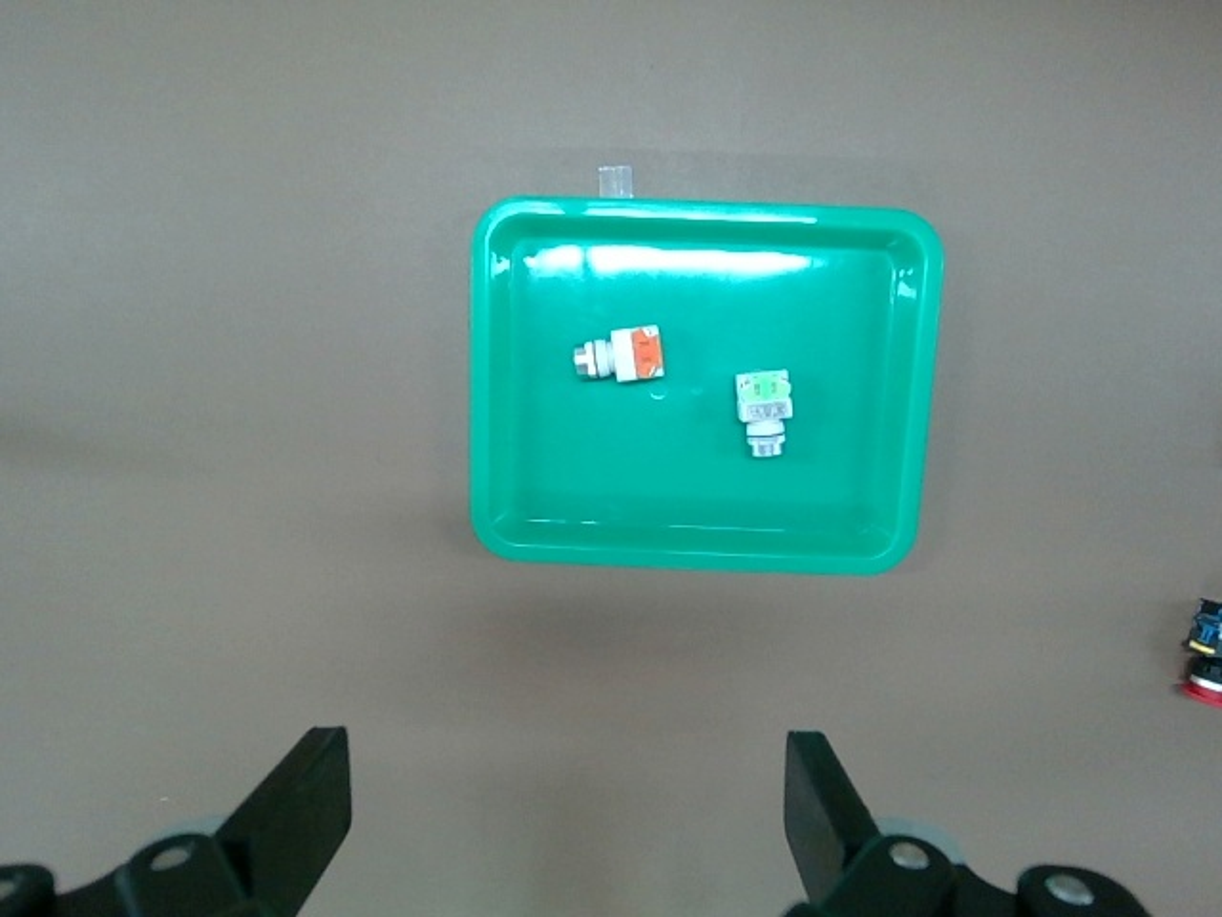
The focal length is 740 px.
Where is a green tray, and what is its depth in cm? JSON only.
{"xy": [592, 472], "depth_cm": 58.1}
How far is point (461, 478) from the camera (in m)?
0.59
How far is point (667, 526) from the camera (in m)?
0.59
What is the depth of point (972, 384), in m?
0.56
